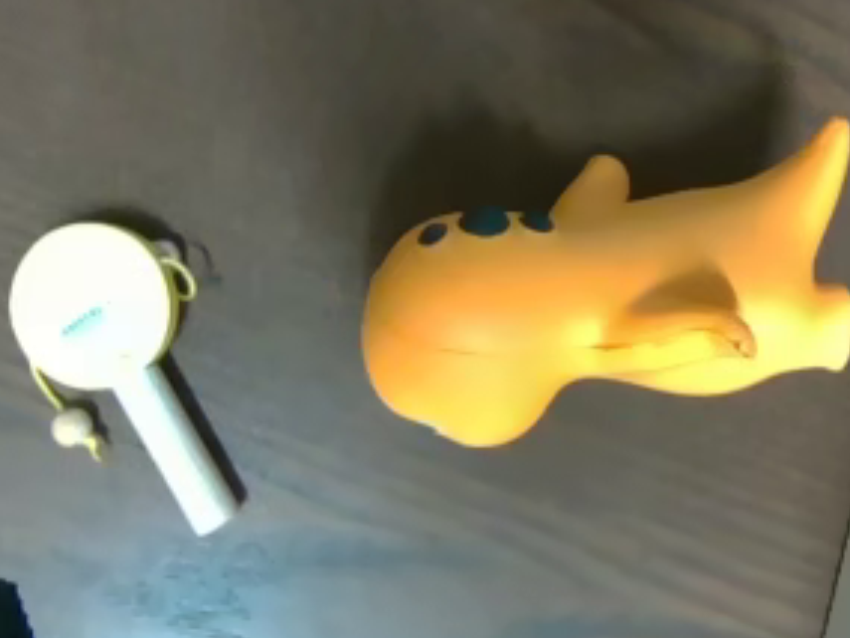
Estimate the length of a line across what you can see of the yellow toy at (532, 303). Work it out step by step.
Actual size ~ 13.2 cm
Edge pixels: (361, 341), (821, 239)
Size in the image = sqrt((821 - 361)**2 + (341 - 239)**2) = 471 px
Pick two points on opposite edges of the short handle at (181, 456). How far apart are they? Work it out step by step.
Actual size ~ 5.1 cm
Edge pixels: (138, 380), (220, 525)
Size in the image = sqrt((220 - 138)**2 + (525 - 380)**2) = 167 px
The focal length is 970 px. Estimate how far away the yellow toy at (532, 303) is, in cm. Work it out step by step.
Depth = focal length * actual size / size in the image = 970 * 13.2 / 471 = 27.2 cm
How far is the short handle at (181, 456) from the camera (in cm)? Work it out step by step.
Depth = focal length * actual size / size in the image = 970 * 5.1 / 167 = 29.6 cm
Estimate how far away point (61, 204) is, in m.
0.306
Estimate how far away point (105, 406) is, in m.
0.303
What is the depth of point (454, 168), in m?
0.321
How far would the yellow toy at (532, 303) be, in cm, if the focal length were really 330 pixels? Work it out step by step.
Depth = focal length * actual size / size in the image = 330 * 13.2 / 471 = 9.2 cm
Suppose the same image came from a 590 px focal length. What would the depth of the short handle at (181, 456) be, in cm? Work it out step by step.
Depth = focal length * actual size / size in the image = 590 * 5.1 / 167 = 18.0 cm
